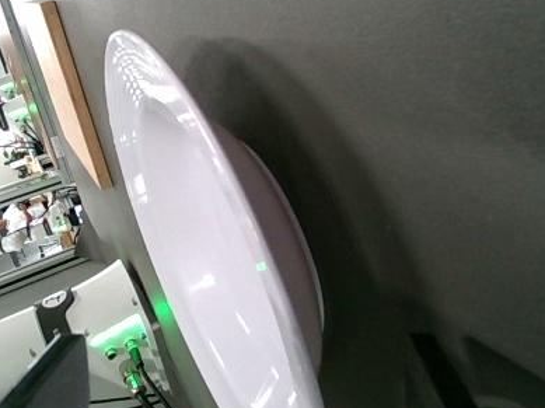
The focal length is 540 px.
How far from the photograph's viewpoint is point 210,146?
15.0 centimetres

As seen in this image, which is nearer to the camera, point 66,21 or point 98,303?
point 66,21

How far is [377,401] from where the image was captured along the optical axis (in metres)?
0.206

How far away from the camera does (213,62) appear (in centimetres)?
22.8

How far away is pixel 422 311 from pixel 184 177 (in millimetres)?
164

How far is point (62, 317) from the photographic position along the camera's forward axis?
0.802 m

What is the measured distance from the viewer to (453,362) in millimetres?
153

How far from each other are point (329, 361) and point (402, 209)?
110 mm

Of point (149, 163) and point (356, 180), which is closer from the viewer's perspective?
point (356, 180)

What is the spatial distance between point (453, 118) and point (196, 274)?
0.221 m

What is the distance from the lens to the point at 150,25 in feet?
0.966

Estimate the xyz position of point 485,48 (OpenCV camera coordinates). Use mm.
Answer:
(41, -30, 102)

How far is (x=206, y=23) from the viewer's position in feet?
0.719

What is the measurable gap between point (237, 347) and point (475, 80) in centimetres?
22.0

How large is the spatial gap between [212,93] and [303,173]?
3.00 inches

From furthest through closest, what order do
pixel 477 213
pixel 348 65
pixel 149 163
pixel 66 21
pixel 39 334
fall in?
pixel 39 334 → pixel 66 21 → pixel 149 163 → pixel 348 65 → pixel 477 213

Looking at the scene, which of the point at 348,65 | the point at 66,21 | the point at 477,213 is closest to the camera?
the point at 477,213

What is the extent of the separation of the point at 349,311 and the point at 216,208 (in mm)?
103

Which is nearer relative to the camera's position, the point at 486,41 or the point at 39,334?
the point at 486,41

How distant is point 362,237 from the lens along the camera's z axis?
0.565ft

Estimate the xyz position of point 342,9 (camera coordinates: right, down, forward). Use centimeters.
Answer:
(1.8, -5.0, 13.7)

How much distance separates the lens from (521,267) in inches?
4.58

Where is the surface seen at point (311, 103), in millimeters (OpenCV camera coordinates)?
(12, -32, 168)
